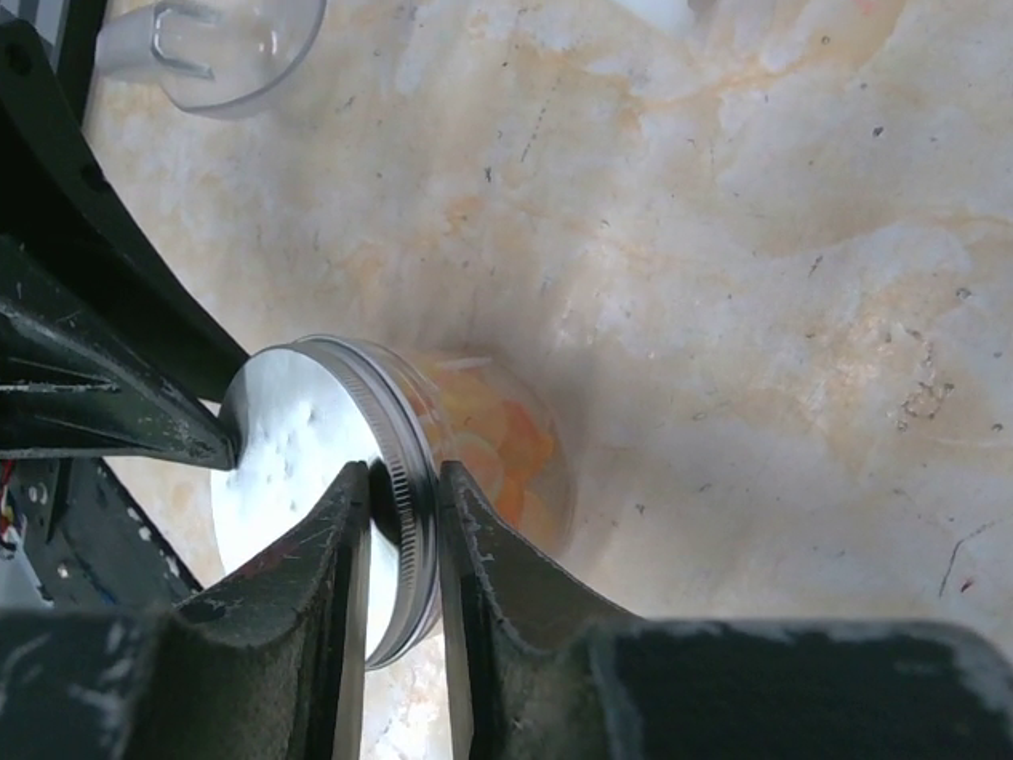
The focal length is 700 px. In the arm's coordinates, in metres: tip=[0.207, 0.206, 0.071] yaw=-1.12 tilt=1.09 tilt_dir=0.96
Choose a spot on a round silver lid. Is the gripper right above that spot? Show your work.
Round silver lid: pixel (311, 408)
Where the gripper would land: (409, 476)
Error right in the picture ≈ -0.027 m
Error up in the picture ≈ 0.014 m
Picture right, in the arm's axes = (cos(yaw), sin(yaw)) = (cos(-1.12), sin(-1.12)) = (0.436, -0.900)
Picture up, in the arm's axes = (-sin(yaw), cos(yaw)) = (0.900, 0.436)
Move = error right × picture right + error up × picture up = -0.027 × (0.436, -0.900) + 0.014 × (0.900, 0.436) = (0.001, 0.030) m
New position = tip + move = (0.207, 0.206) + (0.001, 0.030) = (0.208, 0.236) m
Distance to move = √(0.001² + 0.030²) = 0.030 m
Lined up (within 0.02 m)? 0.030 ≥ 0.02, so no
